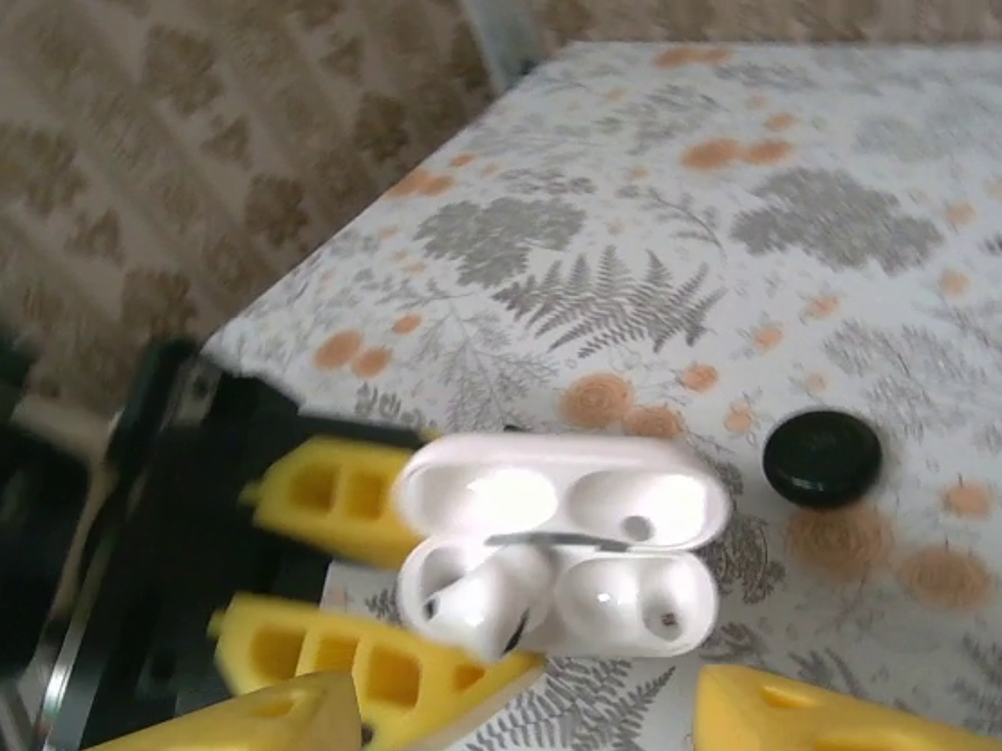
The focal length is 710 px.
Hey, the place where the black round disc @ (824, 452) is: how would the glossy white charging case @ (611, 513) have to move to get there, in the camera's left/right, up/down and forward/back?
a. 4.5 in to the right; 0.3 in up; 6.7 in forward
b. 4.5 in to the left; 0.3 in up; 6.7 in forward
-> a
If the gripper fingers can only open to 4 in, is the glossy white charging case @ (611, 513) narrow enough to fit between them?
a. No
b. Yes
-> b
